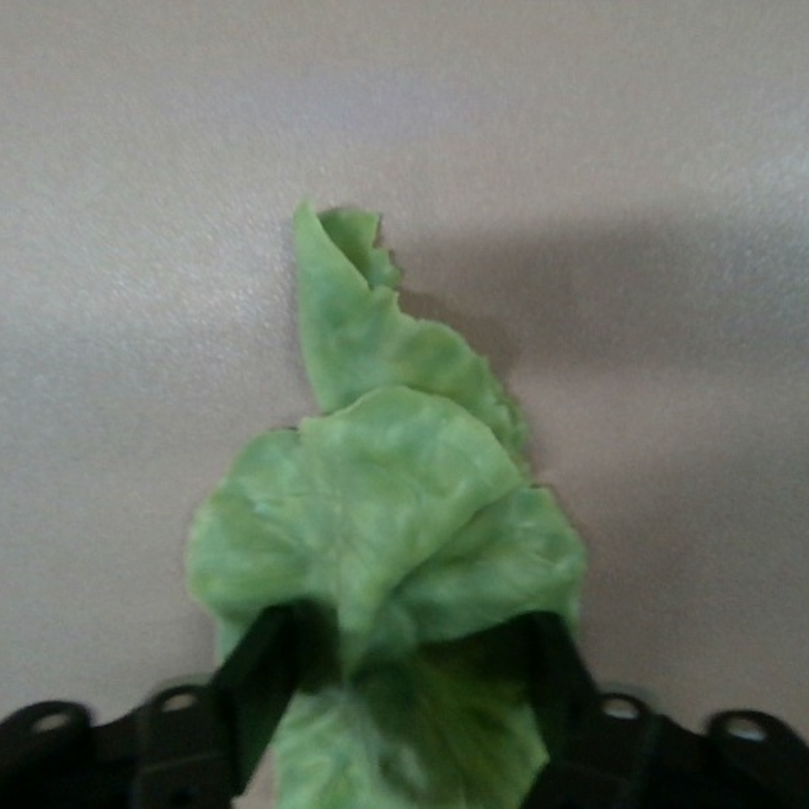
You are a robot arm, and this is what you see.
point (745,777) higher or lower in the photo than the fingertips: lower
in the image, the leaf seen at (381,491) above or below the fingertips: above
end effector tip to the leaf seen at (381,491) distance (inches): 2.5
